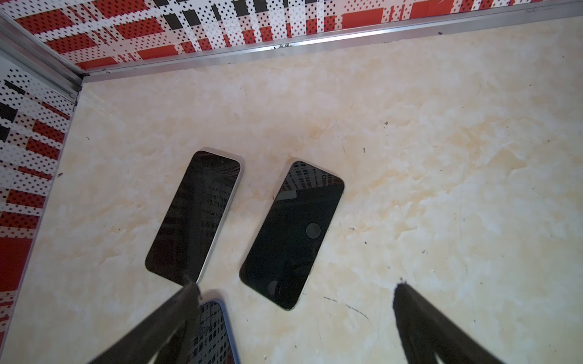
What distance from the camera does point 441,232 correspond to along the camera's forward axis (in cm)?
22.6

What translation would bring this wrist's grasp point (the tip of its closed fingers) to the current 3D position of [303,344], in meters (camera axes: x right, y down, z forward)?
(0.009, 0.104, 0.112)

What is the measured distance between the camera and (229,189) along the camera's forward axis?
0.828 feet

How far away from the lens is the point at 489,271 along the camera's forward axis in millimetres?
211

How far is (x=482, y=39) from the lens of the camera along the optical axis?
0.30 meters

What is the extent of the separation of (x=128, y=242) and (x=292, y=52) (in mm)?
336

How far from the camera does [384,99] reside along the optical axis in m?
0.28

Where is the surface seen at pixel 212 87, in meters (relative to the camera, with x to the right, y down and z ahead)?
(-0.128, -0.132, 0.315)

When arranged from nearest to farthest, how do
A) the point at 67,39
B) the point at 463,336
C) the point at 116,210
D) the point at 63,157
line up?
the point at 463,336, the point at 116,210, the point at 63,157, the point at 67,39

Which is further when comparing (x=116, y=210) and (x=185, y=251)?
(x=116, y=210)

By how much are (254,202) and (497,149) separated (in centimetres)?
30.1

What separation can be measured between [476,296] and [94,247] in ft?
1.43

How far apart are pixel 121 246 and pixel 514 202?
461 mm

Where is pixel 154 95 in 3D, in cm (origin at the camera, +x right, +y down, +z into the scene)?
(-22.1, -12.3, 32.0)

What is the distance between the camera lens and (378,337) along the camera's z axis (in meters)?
0.20

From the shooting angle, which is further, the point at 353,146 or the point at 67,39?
the point at 67,39

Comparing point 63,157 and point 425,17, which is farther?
point 425,17

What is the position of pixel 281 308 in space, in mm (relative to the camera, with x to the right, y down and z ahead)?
(-15, 128, 217)

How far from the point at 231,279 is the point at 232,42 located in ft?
1.19

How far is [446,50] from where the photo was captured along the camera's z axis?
298mm

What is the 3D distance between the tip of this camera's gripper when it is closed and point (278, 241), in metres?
0.14

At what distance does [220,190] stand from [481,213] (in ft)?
0.99

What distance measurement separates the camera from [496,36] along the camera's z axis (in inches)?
11.73

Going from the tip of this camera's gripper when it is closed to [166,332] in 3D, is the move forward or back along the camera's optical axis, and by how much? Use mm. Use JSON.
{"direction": "back", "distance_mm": 21}

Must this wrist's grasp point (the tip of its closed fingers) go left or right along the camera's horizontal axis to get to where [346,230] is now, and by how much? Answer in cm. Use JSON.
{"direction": "right", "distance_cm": 5.9}

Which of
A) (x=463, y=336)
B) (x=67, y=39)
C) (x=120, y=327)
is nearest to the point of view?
(x=463, y=336)

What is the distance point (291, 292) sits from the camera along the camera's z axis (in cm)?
21.4
